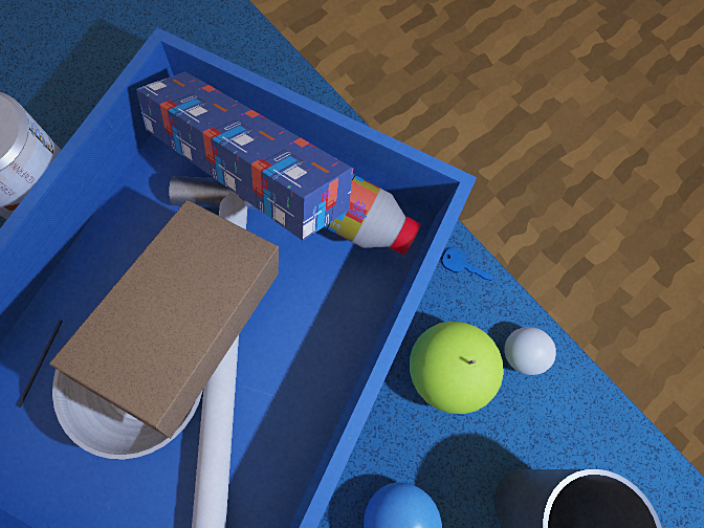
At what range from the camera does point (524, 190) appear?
1.214m

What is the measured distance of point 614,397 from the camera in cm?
43.1

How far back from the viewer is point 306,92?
48.8 cm

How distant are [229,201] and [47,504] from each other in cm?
27.6

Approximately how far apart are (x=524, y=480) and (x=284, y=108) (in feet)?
1.140

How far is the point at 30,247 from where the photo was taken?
0.364 m

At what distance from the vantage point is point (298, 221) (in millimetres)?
320

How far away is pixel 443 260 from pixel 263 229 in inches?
6.61

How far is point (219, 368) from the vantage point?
0.372 m

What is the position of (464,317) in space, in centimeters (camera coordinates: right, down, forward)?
(10.0, 4.8, 43.7)

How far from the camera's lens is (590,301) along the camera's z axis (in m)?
1.147

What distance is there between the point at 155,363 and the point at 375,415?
18.8cm

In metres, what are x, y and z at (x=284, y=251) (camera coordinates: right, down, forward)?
(-0.062, -0.011, 0.433)

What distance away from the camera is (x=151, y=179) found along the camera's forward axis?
439mm

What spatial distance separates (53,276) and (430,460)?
35.7 centimetres

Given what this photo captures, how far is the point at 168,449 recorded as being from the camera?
374 millimetres

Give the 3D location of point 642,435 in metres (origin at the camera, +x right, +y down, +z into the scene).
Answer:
(0.246, 0.145, 0.424)
